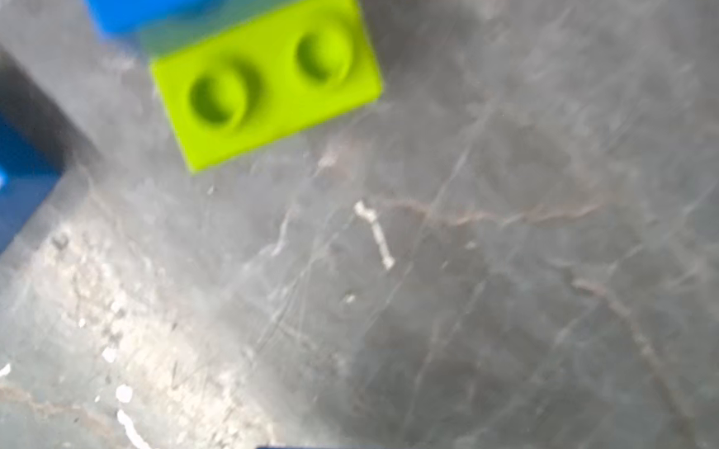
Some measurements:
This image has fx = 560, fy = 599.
Question: Between point (1, 113) and point (447, 7), how far is it? Use mm.
Answer: 102

Question: Camera distance of point (1, 113)? Use mm.
Answer: 124

Question: More than 60 mm between the camera and point (447, 7)? Yes or no?
Answer: Yes

Question: Need to know how much deeper point (511, 171) is than point (182, 47). Use mm.
Answer: 46

Question: what is distance of point (177, 304) to the camera
Use mm.
Answer: 127

